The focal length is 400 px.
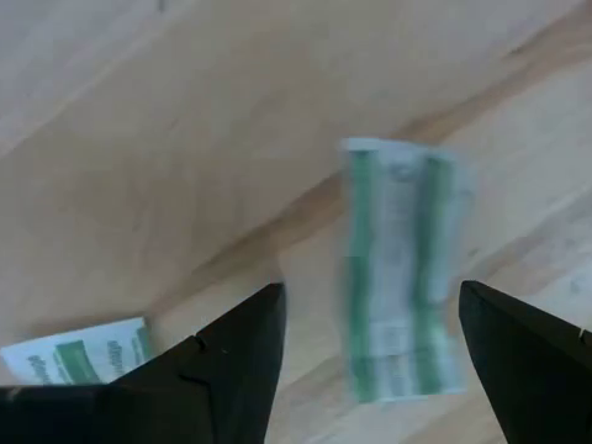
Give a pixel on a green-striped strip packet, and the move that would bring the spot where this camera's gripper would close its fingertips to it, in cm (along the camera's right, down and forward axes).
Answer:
[401,267], offset (0.9, -0.8, 0.1)

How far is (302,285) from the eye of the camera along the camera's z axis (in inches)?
4.28

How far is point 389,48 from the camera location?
0.289 feet

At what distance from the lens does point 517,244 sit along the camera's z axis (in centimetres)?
10.8

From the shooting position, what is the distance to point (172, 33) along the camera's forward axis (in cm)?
8.5

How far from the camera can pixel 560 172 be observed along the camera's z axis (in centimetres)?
10.1

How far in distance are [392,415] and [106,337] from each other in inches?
3.56

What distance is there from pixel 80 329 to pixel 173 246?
3.4 centimetres

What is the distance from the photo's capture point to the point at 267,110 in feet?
0.301

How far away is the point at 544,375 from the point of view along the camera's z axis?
0.214 ft

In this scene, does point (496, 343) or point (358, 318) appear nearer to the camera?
point (496, 343)

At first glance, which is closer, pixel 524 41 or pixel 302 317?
pixel 524 41

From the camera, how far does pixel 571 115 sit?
0.096 metres

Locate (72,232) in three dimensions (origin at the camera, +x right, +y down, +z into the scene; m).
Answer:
(-0.053, 0.003, 0.100)

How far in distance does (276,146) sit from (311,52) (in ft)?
0.072

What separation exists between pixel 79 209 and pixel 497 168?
0.340 feet

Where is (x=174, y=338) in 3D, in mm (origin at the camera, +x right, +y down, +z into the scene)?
(-33, 32, 112)

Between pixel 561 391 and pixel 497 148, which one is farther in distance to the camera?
pixel 497 148
